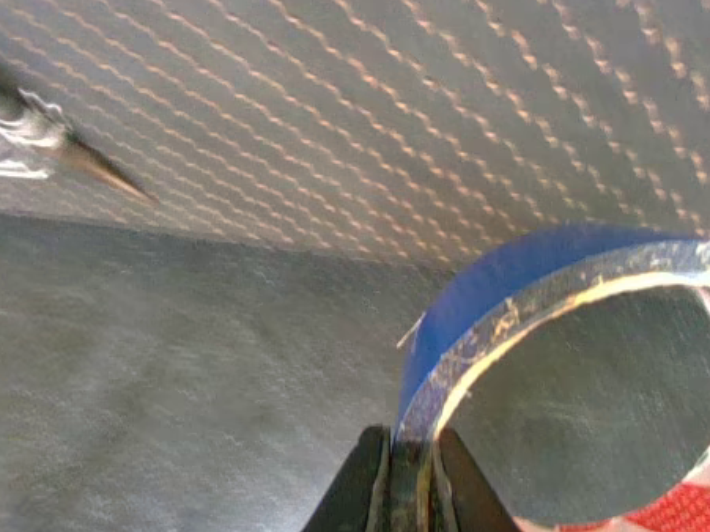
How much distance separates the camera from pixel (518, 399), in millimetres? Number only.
257
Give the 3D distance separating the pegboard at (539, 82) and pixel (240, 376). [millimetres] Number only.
219
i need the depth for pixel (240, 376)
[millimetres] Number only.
301
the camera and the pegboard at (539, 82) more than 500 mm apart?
No
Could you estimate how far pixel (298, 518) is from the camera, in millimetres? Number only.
266
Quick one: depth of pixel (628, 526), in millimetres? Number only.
143
